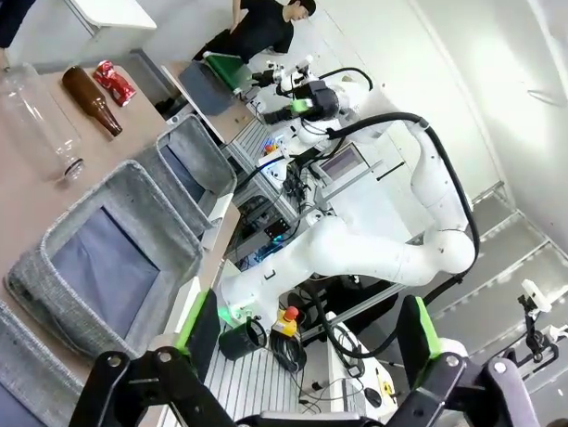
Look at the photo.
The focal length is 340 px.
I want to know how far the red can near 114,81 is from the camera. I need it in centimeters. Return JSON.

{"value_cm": 70.9}

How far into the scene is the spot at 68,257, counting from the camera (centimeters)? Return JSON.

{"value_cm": 41.5}

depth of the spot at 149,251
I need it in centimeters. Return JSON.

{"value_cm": 54.0}

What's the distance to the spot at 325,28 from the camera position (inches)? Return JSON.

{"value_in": 87.0}

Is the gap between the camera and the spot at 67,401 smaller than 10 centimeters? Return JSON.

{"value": false}

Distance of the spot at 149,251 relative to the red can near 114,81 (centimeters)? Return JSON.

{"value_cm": 46.3}

